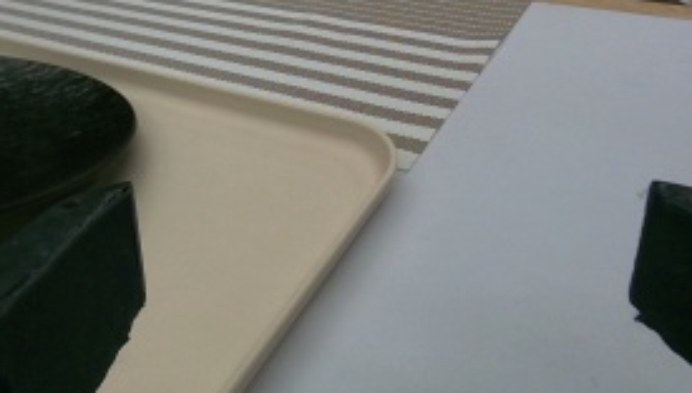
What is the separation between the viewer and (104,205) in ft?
0.268

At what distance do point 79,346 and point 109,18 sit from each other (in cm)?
39.0

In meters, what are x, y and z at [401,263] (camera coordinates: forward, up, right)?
(0.203, -0.024, 0.020)

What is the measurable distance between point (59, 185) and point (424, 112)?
17.3 centimetres

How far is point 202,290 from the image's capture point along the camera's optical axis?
0.191m

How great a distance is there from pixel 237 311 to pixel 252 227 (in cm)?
4.1

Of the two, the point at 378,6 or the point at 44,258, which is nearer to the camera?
the point at 44,258

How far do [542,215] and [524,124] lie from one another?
2.72 inches

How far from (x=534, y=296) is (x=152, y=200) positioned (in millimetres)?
155

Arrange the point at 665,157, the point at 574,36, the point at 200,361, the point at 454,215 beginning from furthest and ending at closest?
the point at 574,36
the point at 665,157
the point at 454,215
the point at 200,361

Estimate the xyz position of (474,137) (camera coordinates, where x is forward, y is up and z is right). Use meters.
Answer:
(0.265, 0.029, 0.062)

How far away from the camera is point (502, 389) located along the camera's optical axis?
0.162 m

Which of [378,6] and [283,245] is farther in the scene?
[378,6]

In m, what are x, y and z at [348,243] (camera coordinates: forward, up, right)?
(0.201, -0.017, 0.001)

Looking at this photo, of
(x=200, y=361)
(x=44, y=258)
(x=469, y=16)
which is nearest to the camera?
(x=44, y=258)

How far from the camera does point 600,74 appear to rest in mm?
311

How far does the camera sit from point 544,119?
0.903 feet

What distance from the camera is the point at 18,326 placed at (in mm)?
62

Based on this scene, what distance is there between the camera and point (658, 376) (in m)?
0.164

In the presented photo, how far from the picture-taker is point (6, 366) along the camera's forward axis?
0.061 meters

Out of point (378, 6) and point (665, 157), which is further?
point (378, 6)

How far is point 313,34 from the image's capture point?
0.368 metres

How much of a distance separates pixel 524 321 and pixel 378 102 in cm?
15.1
